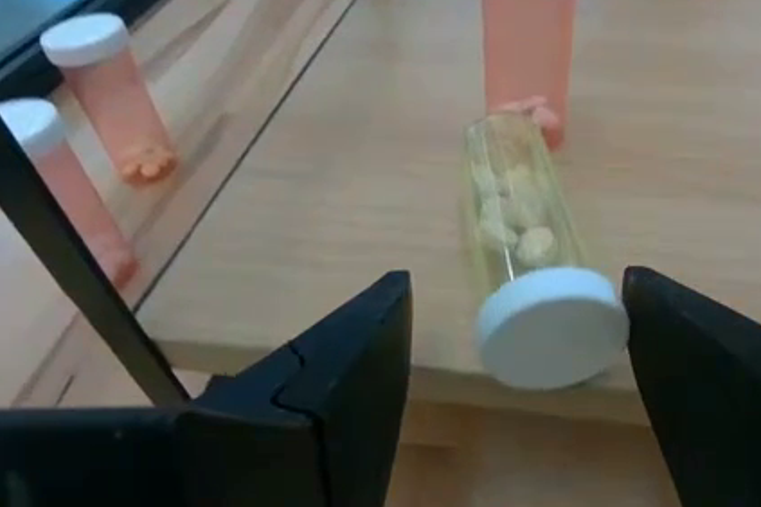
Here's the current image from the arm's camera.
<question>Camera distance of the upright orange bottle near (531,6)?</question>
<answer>13.5 cm from the camera.</answer>
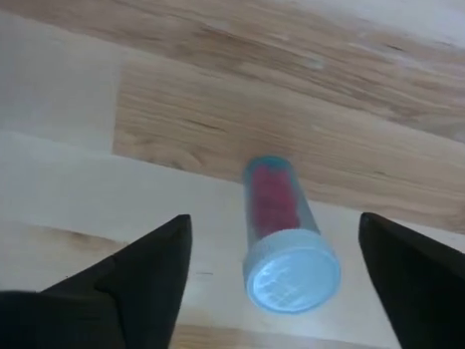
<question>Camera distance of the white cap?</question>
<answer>8.0 cm from the camera.</answer>
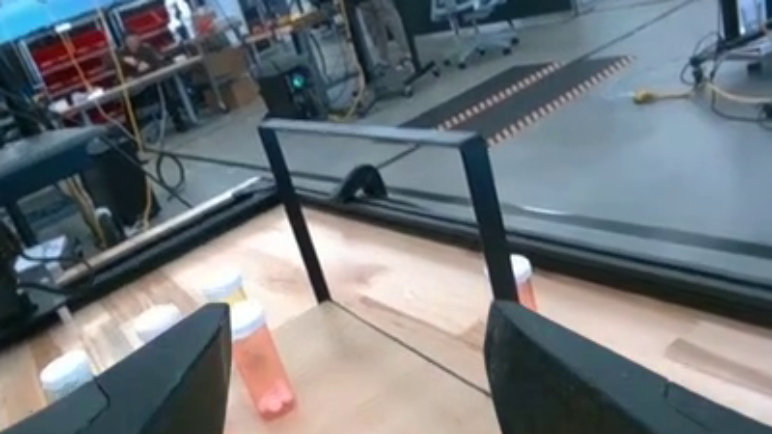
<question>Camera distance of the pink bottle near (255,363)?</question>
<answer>35.0 cm from the camera.</answer>
